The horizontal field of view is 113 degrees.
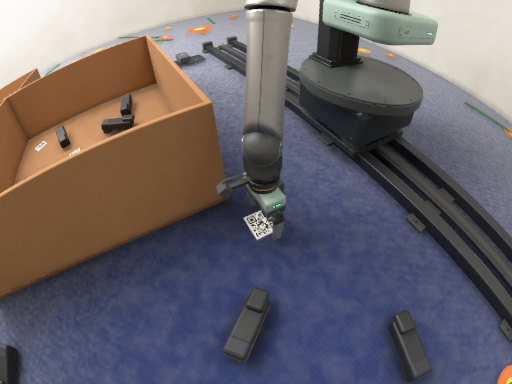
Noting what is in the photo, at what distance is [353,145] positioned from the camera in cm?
72.6

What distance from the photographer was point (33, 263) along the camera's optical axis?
0.490 metres

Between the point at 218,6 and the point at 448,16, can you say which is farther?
the point at 218,6

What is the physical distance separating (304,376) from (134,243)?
517mm

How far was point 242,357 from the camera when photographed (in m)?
0.399

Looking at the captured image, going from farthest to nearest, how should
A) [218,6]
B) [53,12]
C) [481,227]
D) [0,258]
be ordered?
[218,6]
[53,12]
[481,227]
[0,258]

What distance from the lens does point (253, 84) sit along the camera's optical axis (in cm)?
39.4

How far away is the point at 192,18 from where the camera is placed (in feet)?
9.111

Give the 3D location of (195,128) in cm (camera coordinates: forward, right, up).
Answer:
(51.6, -12.4, 13.1)

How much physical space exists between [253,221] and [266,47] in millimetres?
426

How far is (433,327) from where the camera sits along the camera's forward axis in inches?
17.20

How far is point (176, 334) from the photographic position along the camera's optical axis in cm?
47.4

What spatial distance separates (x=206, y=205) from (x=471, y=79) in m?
1.798

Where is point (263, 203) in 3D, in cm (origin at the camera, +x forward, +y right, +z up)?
(52.8, 1.5, -2.3)

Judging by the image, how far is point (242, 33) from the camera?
196.1cm

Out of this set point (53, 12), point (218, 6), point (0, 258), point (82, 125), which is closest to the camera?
point (0, 258)

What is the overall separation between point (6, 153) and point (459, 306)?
1.709m

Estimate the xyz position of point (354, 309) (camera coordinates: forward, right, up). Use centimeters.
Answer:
(49.5, 21.2, -25.3)

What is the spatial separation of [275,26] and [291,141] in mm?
557

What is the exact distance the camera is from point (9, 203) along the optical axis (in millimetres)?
371

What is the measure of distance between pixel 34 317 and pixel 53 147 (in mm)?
804

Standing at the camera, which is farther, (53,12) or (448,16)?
(53,12)

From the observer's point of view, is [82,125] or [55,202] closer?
[55,202]
